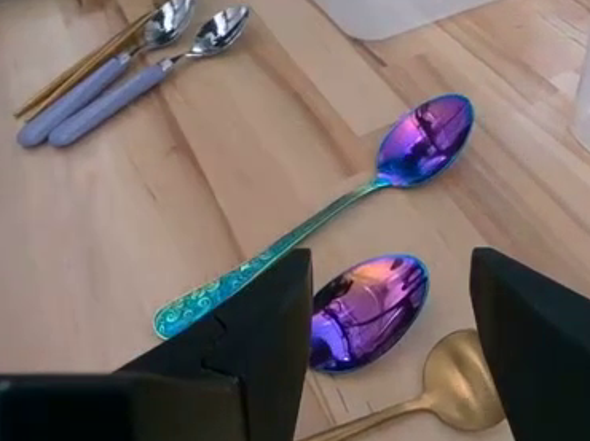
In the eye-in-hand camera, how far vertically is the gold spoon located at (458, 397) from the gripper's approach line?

It's 0.098 m down.

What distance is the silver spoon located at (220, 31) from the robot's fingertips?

Approximately 0.315 m.

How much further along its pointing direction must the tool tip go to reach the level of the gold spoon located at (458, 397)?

0.065 m more.

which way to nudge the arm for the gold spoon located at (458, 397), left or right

My answer: right.

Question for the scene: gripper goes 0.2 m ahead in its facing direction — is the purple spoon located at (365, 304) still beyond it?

No.

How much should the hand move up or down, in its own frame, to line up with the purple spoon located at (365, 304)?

Looks like 0.072 m down.

